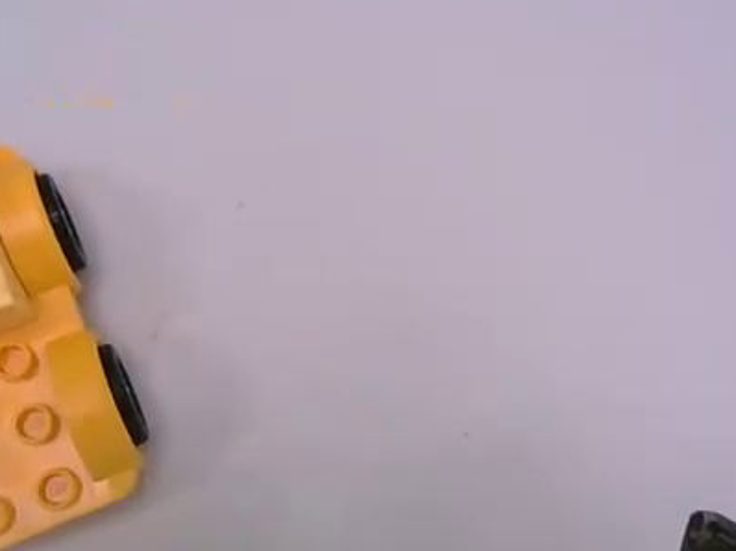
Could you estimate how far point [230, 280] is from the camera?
20.3 cm

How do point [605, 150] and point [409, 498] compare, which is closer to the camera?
point [409, 498]

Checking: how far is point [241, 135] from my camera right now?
21.4 cm

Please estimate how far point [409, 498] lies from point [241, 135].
11.4 cm

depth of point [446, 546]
19.5 cm

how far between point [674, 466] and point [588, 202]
8.2 cm

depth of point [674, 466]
21.3 cm

